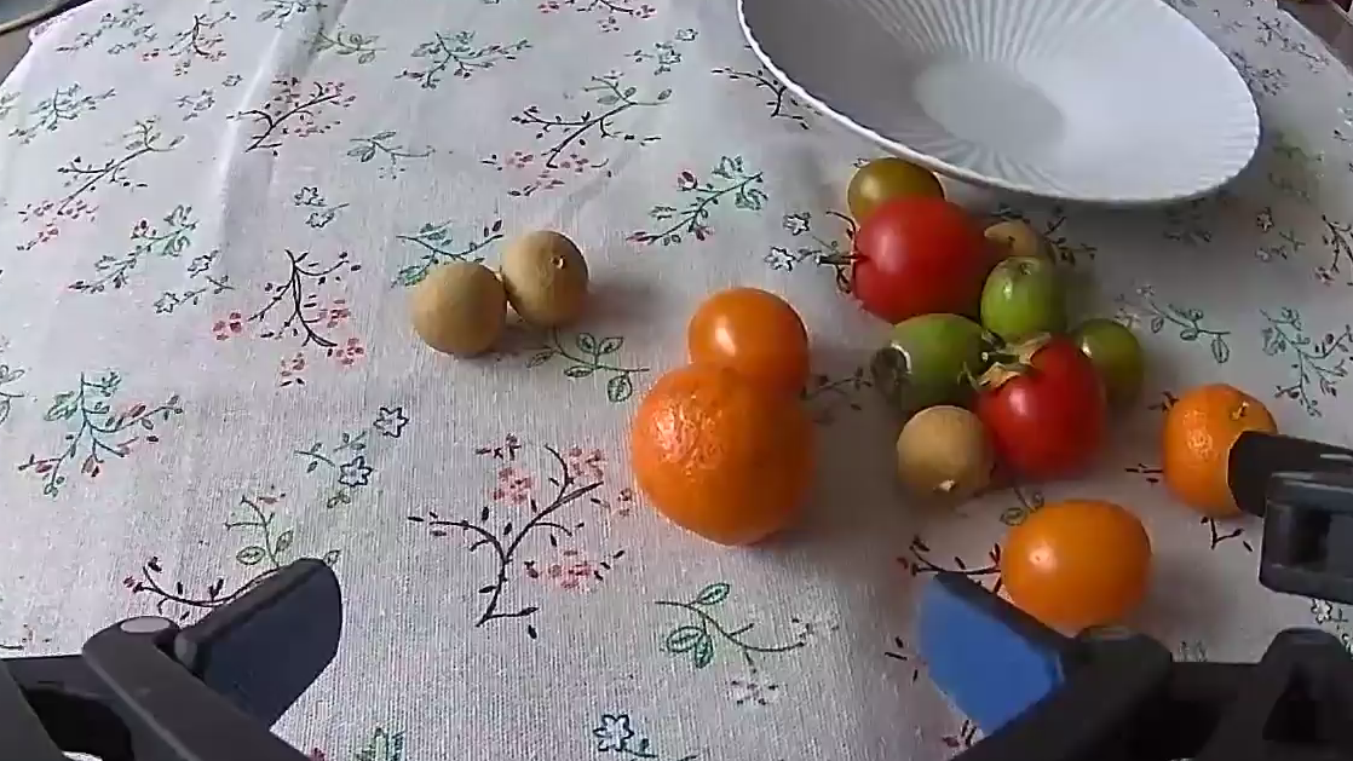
The segment joining the large orange at pixel column 720, row 454 and the red tomato at pixel column 922, row 257 has a length of 9.7 cm.
To fit around the large orange at pixel column 720, row 454, the fingers should spread 4.4 cm.
Of the large orange at pixel column 720, row 454 and the red tomato at pixel column 922, row 257, the shallower in depth is the large orange.
The segment joining the white ribbed plate at pixel column 996, row 61 and the smaller orange tomato at pixel column 741, row 328 has a length of 22.1 cm.
